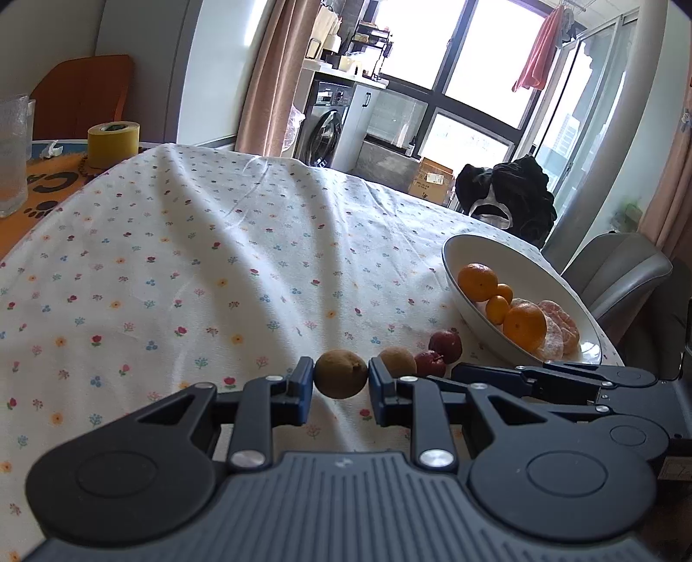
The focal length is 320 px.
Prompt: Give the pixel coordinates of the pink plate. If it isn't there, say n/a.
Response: n/a

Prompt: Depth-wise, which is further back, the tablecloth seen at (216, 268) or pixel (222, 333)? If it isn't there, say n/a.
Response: the tablecloth seen at (216, 268)

